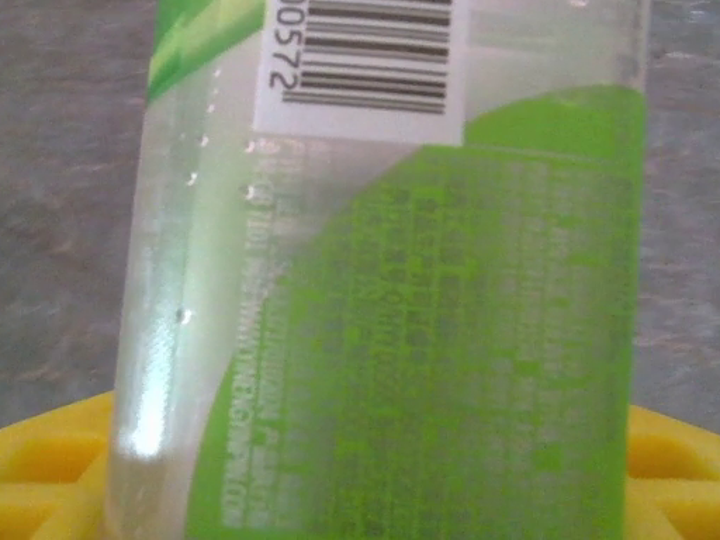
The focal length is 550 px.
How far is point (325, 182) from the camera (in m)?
0.046
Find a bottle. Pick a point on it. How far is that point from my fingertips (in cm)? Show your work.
Where the fingertips would meet: at (352, 404), depth ≈ 9.3 cm
Bottle: at (380, 307), depth ≈ 4.5 cm
Forward = object depth - fingertip depth = 4.5 - 9.3 = -4.8 cm
Right of the fingertips ≈ 0.2 cm
Down from the fingertips ≈ -2.6 cm
Straight-line distance = √(forward² + right² + down²) = √((-4.8)² + 0.2² + (-2.6)²) = 5.5 cm
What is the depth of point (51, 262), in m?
0.307
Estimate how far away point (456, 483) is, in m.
0.045
